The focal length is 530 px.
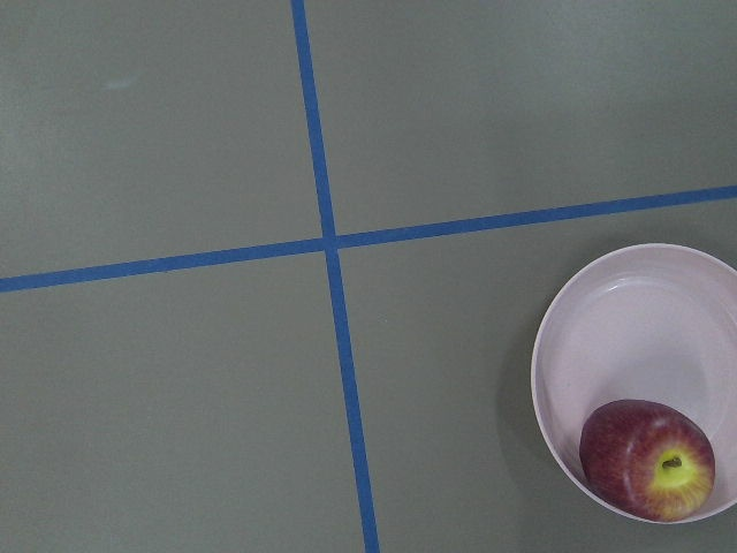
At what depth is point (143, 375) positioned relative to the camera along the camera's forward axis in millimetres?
387

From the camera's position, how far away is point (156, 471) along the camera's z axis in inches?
14.98

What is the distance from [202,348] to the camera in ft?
1.285

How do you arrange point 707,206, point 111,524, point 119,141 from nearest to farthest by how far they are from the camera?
1. point 111,524
2. point 119,141
3. point 707,206

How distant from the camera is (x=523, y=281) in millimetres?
414

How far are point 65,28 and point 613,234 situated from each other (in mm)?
456

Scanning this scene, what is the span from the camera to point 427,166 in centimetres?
41.8

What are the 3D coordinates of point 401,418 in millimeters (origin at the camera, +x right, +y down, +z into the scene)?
(24, 104, 396)

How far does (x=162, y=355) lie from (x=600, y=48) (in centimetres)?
42.2

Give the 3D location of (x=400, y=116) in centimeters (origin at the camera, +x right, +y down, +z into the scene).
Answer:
(2.5, -12.7, 42.0)

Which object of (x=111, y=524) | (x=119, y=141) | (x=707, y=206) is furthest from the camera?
(x=707, y=206)

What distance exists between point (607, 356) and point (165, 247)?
0.343 metres

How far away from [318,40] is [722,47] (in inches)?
13.30

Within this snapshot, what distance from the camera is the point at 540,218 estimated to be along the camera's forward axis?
0.420 metres

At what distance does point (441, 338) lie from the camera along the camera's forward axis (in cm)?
40.5

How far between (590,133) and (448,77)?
12.2cm

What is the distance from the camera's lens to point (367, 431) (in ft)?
1.292

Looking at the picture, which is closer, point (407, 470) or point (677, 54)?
point (407, 470)

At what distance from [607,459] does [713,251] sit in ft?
0.665

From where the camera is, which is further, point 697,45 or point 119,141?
point 697,45

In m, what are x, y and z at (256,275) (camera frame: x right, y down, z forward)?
(-0.084, -0.002, 0.400)

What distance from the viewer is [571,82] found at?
43.3 cm
